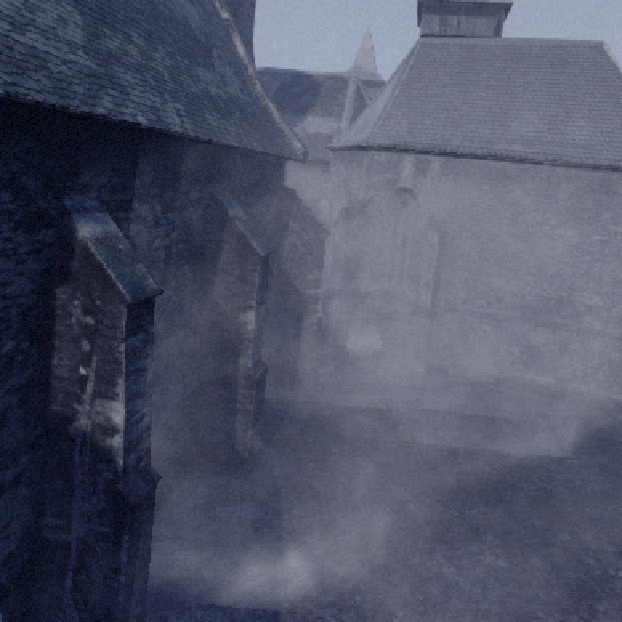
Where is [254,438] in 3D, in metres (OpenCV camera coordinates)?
(-1.15, 2.59, 11.59)

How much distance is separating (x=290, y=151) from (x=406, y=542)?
9517 millimetres

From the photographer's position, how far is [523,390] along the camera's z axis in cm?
1697

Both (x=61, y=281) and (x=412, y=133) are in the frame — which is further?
(x=412, y=133)

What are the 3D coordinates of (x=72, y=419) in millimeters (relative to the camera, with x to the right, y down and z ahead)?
(-2896, 1252, 6891)

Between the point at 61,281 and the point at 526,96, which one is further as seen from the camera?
the point at 526,96

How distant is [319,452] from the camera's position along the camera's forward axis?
12824 mm

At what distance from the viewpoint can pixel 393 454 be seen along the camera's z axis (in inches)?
510

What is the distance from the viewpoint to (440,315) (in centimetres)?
1759

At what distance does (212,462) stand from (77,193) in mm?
6947

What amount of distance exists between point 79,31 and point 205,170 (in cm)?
349

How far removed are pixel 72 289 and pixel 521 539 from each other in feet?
29.9

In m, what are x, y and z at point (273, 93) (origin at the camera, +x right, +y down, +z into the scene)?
(-1.90, -11.10, 24.90)

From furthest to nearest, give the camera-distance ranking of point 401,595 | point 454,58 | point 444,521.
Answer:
point 454,58 > point 444,521 > point 401,595

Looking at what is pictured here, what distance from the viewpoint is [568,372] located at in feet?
53.7

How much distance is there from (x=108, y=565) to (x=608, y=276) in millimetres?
14915

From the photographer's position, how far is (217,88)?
35.7 feet

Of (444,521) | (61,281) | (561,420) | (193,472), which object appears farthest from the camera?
(561,420)

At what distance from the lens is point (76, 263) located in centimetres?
639

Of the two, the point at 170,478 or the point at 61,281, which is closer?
the point at 61,281

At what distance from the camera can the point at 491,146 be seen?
52.0 feet

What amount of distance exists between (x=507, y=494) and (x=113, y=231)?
32.1 ft

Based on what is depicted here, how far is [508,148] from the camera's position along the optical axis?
1564 centimetres
